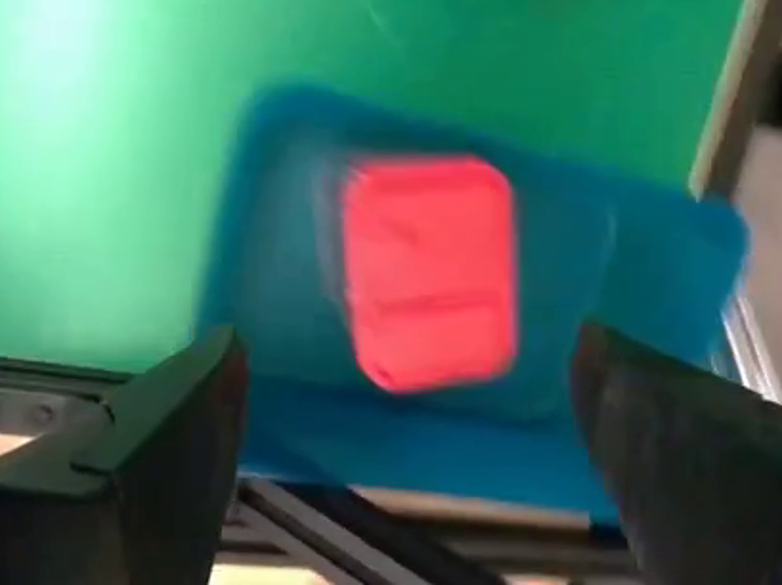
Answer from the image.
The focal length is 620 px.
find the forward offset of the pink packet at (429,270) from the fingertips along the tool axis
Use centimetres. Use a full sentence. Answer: The pink packet at (429,270) lies ahead of the gripper tips, along the gripper axis, by 7.2 centimetres.
